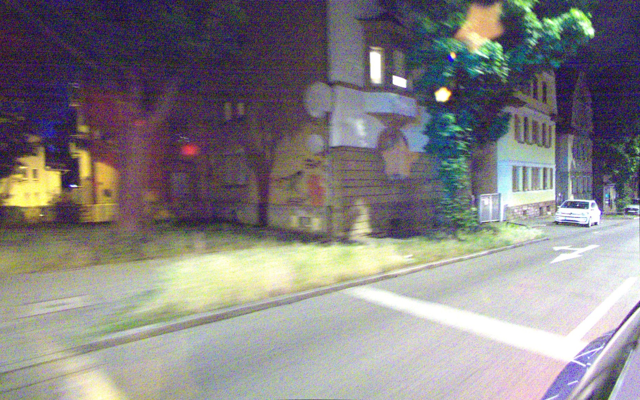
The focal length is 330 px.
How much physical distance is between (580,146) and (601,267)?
29.5m

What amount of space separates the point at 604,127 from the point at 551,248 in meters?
28.6

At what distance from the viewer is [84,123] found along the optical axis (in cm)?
1848

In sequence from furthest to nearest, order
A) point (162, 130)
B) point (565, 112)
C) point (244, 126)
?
point (565, 112)
point (162, 130)
point (244, 126)

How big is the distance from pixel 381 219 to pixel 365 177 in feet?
5.42

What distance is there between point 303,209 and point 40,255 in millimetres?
7550

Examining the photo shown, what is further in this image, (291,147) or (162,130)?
(162,130)

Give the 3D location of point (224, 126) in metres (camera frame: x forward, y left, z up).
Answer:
(17.15, 4.72, 3.47)

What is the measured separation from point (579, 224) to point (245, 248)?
1945 cm

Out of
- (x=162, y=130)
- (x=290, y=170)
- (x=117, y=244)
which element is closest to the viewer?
(x=117, y=244)

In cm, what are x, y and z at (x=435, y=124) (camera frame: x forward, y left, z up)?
(998, -361, 208)

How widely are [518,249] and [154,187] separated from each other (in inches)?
700

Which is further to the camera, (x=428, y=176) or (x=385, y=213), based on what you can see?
(x=428, y=176)

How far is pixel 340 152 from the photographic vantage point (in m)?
10.7

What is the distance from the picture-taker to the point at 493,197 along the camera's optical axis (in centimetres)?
2045

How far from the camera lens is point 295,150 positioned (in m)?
12.5

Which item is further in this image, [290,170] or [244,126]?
[244,126]

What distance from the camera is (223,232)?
33.8 feet

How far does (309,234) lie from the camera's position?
10.4 meters

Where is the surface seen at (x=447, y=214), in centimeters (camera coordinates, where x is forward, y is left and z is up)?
(1005, -399, -54)

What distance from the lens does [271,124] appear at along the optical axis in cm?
1370

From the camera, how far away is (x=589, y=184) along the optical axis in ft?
106

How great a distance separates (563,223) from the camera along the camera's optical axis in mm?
18882
